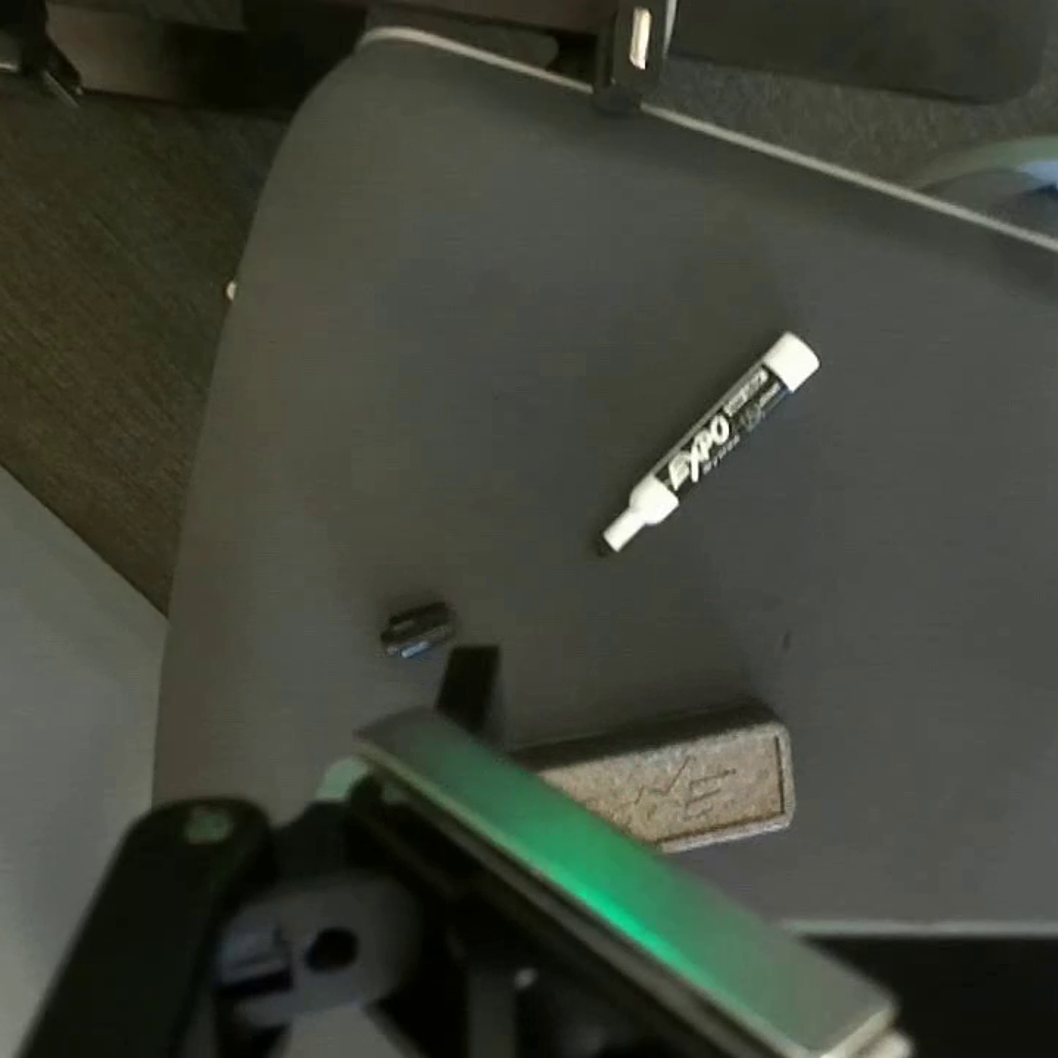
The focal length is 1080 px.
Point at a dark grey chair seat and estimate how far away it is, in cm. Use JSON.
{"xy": [531, 266], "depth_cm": 42.0}
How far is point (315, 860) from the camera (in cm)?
10.7
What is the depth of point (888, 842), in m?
0.519
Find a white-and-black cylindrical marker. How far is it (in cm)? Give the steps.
Location: (779, 372)
Opposite edges: (606, 545), (806, 345)
Apparent span = √((806 − 606)² + (545 − 345)²) = 283 px
Actual span ≈ 11.7 cm
Distance = focal length × actual span / apparent span = 1080 × 11.7 / 283 = 44.7 cm
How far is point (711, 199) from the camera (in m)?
0.429
